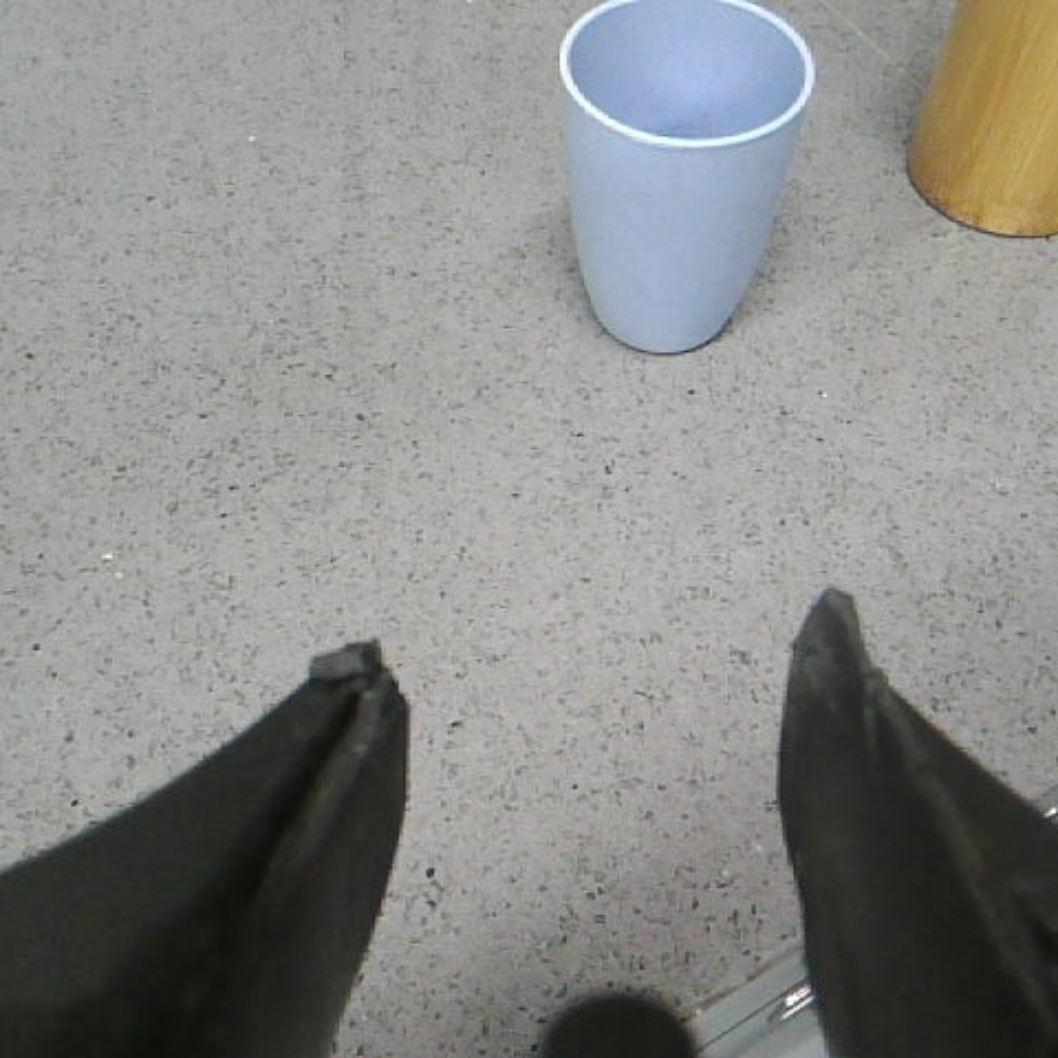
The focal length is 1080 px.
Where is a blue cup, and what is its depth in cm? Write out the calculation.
Pixel: (686, 89)
Opposite edges: (569, 176), (783, 176)
Size in pixels = 783 − 569 = 214 px
True size ≈ 6.8 cm
Distance = focal length × true size / size in pixels = 1080 × 6.8 / 214 = 34.3 cm
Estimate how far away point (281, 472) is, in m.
0.367
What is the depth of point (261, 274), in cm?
42.1
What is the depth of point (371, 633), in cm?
33.4
